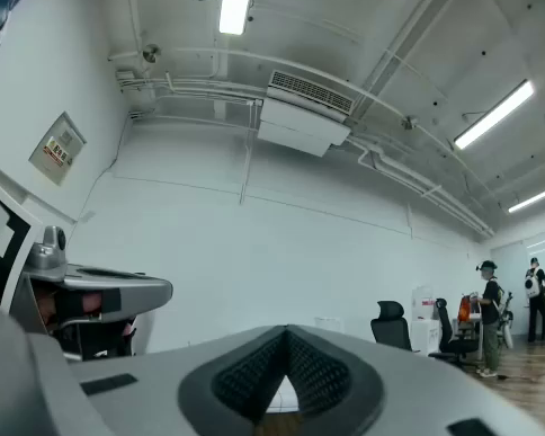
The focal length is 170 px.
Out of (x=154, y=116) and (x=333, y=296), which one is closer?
(x=333, y=296)

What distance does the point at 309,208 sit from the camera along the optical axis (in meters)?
1.839

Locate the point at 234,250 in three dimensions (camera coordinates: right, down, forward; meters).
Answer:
(-0.352, 0.297, 1.538)

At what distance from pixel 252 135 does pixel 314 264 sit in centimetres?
169.3

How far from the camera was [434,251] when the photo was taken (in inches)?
79.26

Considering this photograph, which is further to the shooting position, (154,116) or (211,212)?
(154,116)

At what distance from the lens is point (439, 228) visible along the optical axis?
88.07 inches

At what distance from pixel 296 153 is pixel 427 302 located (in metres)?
2.530

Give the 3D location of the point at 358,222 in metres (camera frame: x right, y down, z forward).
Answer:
(1.033, 0.034, 1.898)

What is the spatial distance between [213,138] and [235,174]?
2.052 ft

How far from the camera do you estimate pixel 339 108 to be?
4.822 feet

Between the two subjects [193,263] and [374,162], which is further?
[374,162]

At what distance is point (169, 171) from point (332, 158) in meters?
2.016

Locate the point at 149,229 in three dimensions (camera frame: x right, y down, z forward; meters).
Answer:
(-1.196, 0.075, 1.474)

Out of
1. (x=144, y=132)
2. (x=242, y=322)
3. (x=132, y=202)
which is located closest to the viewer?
(x=242, y=322)

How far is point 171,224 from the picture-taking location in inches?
60.23

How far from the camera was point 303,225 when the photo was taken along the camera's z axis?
175.0cm

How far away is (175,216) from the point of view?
1565 millimetres

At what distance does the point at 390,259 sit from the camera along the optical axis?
1.794 m

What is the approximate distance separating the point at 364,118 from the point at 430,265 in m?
2.339

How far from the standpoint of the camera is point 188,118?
1996 mm

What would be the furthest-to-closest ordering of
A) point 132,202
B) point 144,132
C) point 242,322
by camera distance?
point 144,132
point 132,202
point 242,322

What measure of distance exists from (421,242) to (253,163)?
8.645ft
